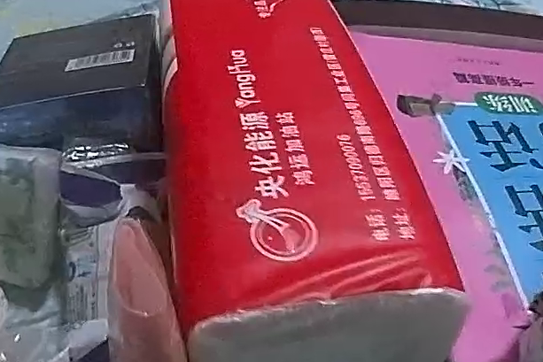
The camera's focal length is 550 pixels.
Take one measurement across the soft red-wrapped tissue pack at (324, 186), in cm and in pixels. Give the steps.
Actual size ≈ 7.0 cm
Opposite edges: (169, 214), (416, 170)
Size in the image = √((416 - 169)² + (214 - 170)²) = 251 px
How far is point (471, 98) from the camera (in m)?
0.285
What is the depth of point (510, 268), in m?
0.218
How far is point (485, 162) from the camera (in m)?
0.255
